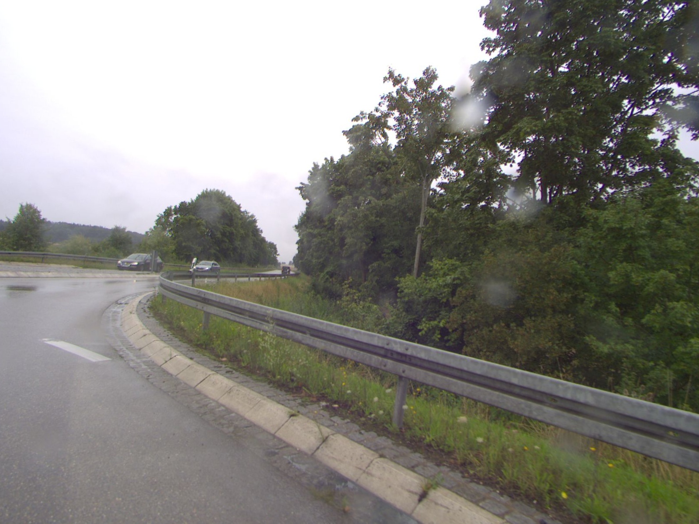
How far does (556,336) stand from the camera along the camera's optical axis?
24.2ft

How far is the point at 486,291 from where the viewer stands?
9.34 meters

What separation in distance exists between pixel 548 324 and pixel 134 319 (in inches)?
303

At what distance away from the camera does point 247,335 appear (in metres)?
6.91

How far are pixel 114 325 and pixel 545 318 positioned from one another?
26.6 feet

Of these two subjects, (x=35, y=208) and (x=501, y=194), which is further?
(x=35, y=208)

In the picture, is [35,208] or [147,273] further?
[35,208]

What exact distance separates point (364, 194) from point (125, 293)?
20806 mm

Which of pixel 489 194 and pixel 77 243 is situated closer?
pixel 489 194

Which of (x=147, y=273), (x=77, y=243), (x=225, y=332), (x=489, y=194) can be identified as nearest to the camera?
(x=225, y=332)

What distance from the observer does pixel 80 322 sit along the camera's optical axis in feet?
26.0

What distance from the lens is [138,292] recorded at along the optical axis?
1486 centimetres

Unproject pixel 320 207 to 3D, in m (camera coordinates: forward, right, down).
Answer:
(33.92, -2.28, -4.13)

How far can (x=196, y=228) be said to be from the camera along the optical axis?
76.3 meters

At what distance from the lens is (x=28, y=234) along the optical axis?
34662mm

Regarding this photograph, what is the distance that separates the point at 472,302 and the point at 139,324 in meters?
6.50

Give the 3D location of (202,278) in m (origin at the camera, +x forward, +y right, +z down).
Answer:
(19.12, -6.60, 0.71)

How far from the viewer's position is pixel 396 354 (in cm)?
1080

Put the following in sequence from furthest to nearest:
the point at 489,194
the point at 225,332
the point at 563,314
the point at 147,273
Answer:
1. the point at 147,273
2. the point at 489,194
3. the point at 563,314
4. the point at 225,332

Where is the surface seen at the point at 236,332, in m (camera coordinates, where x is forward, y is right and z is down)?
(7.05, -1.87, 1.12)

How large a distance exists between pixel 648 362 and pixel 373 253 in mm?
29996

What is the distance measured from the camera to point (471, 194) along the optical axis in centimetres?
1289

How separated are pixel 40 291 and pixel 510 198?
14.2m
